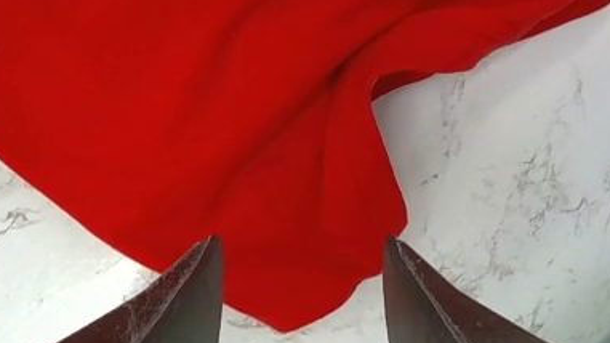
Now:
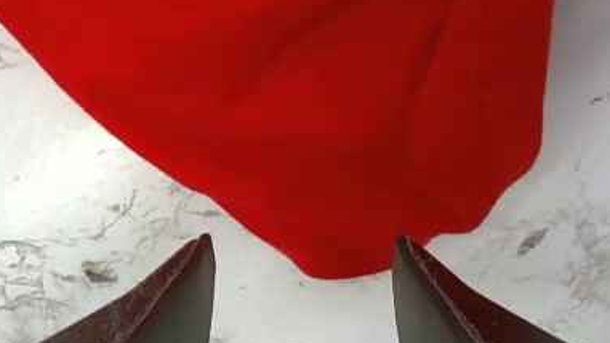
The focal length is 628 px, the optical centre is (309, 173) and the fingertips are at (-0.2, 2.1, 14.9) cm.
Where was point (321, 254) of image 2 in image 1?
[282, 309]
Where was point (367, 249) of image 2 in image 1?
[311, 302]
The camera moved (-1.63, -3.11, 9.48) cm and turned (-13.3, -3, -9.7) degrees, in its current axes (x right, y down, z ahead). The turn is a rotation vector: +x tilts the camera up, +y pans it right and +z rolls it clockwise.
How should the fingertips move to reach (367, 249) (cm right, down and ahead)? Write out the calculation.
Match in image 1: (311, 302)
Lens distortion: small
Corrected for the turn = (311, 302) rotated by (13.3, 3, 9.7) degrees = (334, 156)
Disparity in y = 156 - 249 = -93 px
Pixels from centre = 156 - 173 = -17 px
Depth = (focal length * move down - pixels from centre * move ahead) / disparity = (628 * (-3.11) - (-17) * 9.48) / (-93) = (-1953.08 - (-161.16)) / (-93) = -1791.92 / (-93) = 19.3 cm
Right of the camera = (x - centre x) * depth / focal length = (367 - 309) * 19.3 / 628 = 1.8 cm
Down from the camera = (y - centre y) * depth / focal length = (249 - 173) * 19.3 / 628 = 2.3 cm
From the fingertips = (right, down, depth) - fingertips = (1.8, 2.3, 19.3) - (-0.2, 2.1, 14.9) = (2.0, 0.2, 4.4) cm
Would closing now pinch that exact spot? no
